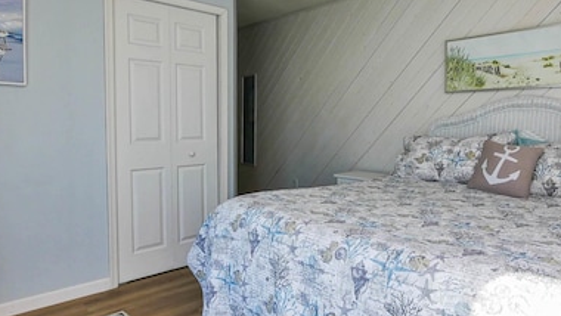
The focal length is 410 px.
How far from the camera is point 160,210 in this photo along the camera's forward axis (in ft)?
10.6

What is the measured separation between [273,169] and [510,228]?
372 cm

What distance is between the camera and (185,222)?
336 cm

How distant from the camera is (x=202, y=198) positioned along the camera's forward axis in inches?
136

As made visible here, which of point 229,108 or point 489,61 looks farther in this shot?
point 229,108

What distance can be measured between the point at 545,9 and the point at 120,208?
10.8ft

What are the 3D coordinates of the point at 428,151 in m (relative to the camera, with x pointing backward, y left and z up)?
(-2.90, -1.10, 0.05)

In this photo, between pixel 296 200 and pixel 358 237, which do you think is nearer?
pixel 358 237

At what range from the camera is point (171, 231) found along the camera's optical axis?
330 centimetres

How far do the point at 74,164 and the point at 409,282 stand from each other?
7.64ft

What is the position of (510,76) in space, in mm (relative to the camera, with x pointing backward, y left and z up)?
(-2798, -1664, 593)

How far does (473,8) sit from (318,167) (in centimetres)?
220

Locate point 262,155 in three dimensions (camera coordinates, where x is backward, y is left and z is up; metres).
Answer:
(-5.32, 0.22, 0.03)

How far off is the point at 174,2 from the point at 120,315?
2.20 metres

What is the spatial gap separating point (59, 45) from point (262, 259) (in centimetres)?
194

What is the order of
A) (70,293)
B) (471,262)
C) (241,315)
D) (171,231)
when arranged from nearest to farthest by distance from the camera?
(471,262) → (241,315) → (70,293) → (171,231)

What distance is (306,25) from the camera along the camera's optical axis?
14.7ft

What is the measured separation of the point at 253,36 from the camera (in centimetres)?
530

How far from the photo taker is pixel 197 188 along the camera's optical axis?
3399 millimetres

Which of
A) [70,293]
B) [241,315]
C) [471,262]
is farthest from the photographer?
[70,293]

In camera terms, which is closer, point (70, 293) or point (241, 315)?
point (241, 315)

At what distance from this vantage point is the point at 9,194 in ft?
8.31

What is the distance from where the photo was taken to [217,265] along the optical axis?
2002mm
